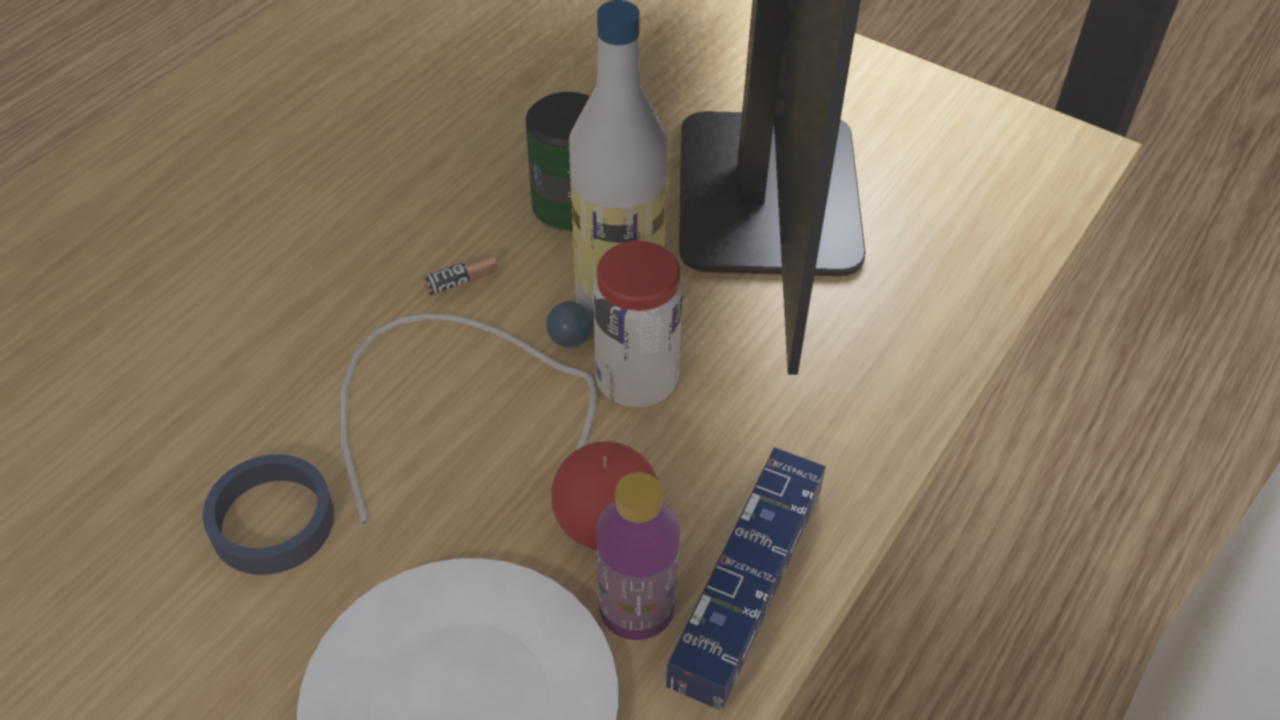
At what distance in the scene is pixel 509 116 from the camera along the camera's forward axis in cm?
128.0

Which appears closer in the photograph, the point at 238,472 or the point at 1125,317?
the point at 238,472

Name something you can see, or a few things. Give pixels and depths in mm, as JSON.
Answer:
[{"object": "battery", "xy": [460, 273], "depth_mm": 1115}]

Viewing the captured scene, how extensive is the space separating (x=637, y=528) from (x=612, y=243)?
278 millimetres

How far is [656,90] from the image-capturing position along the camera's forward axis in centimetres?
130.9

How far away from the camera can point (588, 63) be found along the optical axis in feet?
4.388

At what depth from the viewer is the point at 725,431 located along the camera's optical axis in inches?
40.41

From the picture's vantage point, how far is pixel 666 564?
2.755ft

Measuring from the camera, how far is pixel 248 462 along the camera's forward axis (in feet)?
3.190

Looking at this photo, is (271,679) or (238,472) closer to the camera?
(271,679)

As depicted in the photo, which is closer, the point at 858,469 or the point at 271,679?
the point at 271,679

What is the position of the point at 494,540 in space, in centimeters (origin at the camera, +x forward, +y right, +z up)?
(95.8, -11.0, -13.7)

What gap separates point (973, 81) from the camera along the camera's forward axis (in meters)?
1.325

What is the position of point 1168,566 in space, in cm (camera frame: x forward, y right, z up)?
(182.8, 76.4, -29.9)

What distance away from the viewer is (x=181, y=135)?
4.119ft

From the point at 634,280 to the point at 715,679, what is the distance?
298 millimetres

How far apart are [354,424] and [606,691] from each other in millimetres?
318

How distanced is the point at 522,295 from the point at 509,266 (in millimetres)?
38
